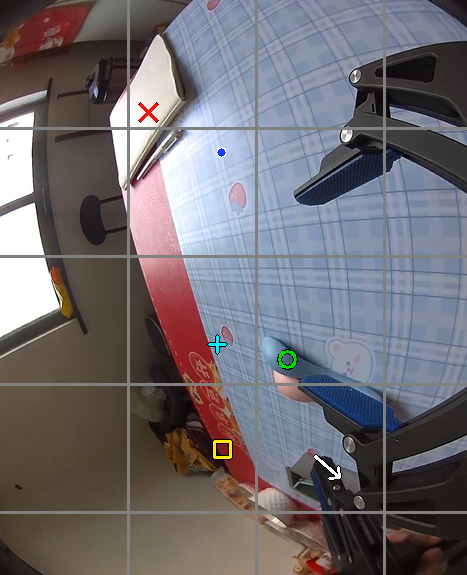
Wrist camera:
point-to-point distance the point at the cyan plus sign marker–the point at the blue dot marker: 10 inches
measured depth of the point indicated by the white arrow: 5 inches
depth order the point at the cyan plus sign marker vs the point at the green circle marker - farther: the point at the cyan plus sign marker
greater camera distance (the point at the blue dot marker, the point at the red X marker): the point at the red X marker
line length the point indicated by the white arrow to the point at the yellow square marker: 24 inches
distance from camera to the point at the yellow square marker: 24 inches
